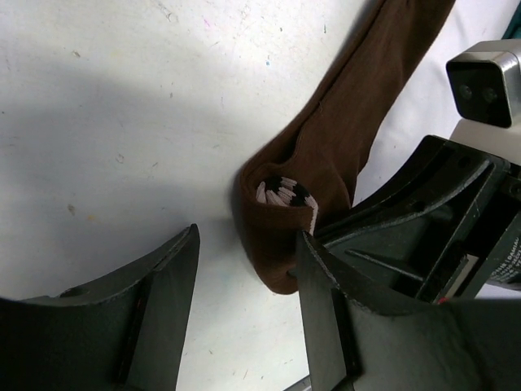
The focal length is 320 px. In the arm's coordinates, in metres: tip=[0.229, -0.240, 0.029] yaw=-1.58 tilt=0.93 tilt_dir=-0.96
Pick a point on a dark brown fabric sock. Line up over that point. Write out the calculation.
Dark brown fabric sock: at (321, 151)
Spot straight below the gripper: (217, 221)
Offset right in the image ≈ 0.072 m
Offset up in the image ≈ 0.025 m
Image right, in the arm's axes = (cos(yaw), sin(yaw)) = (cos(-1.58), sin(-1.58)) = (-0.009, -1.000)
Image up, in the arm's axes = (-sin(yaw), cos(yaw)) = (1.000, -0.009)
Move = offset right × image right + offset up × image up = 0.072 × (-0.009, -1.000) + 0.025 × (1.000, -0.009) = (0.024, -0.072) m
New position = tip + move = (0.229, -0.240) + (0.024, -0.072) = (0.253, -0.312) m
Length of the move = √(0.024² + (-0.072)²) = 0.076 m
Lined up before moving (within 0.02 m)? 0.076 ≥ 0.02, so no
